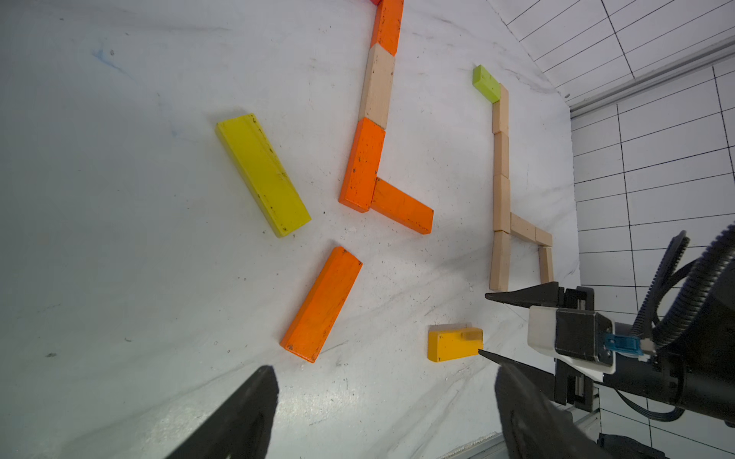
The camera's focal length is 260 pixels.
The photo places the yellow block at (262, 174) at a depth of 19.6 cm.
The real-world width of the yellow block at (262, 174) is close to 3.0 cm.
